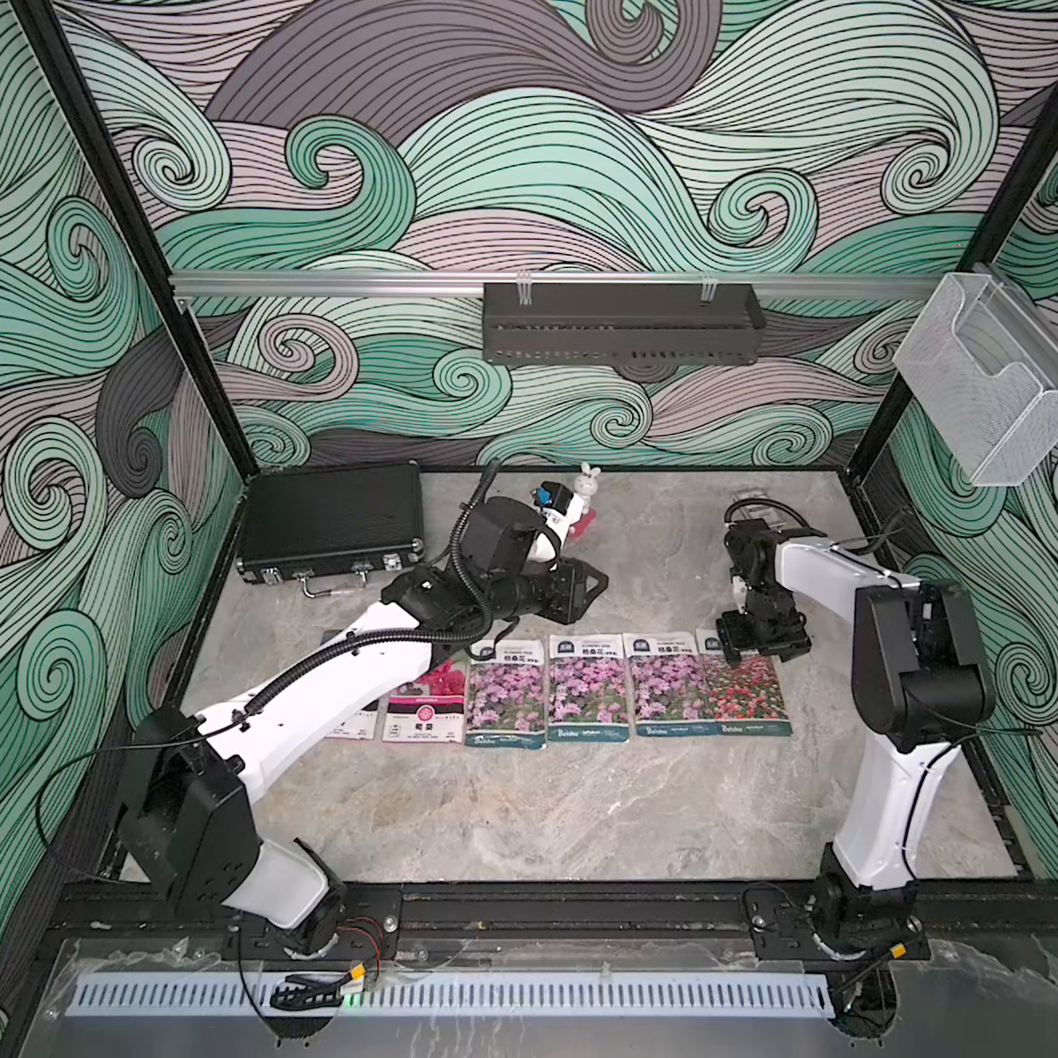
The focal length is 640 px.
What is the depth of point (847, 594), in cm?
61.8
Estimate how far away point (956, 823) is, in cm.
83.0
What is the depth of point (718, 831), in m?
0.82
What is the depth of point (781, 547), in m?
0.73
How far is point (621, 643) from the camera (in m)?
0.99
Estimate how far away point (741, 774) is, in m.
0.87
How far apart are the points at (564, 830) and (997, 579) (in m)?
0.71
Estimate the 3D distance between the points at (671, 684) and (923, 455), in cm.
59.6
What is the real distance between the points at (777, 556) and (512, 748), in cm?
43.8
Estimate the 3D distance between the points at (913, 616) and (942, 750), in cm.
11.6
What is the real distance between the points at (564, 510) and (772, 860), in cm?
51.7
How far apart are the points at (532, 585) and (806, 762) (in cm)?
50.6
